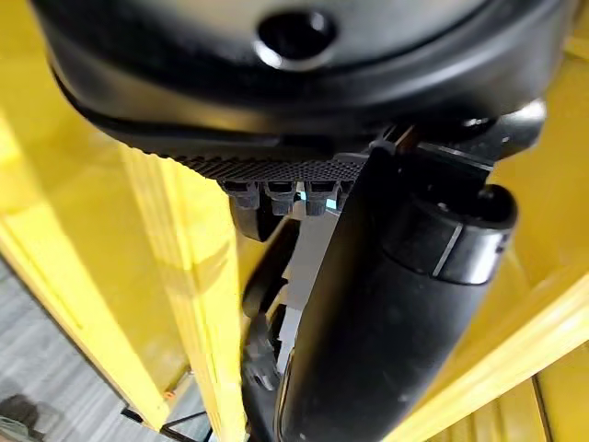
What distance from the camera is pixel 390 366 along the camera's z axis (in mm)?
64

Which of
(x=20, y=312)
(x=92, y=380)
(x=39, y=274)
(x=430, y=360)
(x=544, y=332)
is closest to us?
(x=430, y=360)

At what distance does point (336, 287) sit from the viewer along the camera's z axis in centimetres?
6.5

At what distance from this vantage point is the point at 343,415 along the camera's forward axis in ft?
0.25

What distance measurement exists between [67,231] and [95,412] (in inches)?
33.12

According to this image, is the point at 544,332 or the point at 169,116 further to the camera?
the point at 544,332

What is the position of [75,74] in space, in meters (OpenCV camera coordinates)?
(-0.038, -0.026, 0.046)

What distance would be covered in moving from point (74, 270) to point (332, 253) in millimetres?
797

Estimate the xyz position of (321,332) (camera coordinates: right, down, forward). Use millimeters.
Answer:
(4, 25, 69)

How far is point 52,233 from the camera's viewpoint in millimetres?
581

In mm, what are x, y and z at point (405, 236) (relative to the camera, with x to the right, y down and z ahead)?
(19, 1, 54)

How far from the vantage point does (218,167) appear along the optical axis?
8.8 cm

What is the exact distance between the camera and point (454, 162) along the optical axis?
0.05 m

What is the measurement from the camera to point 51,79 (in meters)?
0.49

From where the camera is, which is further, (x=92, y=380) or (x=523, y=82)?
(x=92, y=380)

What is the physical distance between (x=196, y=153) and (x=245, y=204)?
0.313 feet

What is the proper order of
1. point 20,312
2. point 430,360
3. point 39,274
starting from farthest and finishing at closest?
point 20,312, point 39,274, point 430,360

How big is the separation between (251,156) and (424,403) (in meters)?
0.45

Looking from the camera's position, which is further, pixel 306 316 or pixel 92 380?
pixel 92 380

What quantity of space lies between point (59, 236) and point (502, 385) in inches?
31.98

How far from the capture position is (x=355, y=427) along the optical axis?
0.08 m

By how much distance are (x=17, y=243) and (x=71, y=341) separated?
46.3 centimetres

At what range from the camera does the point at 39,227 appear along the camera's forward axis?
55.6 centimetres
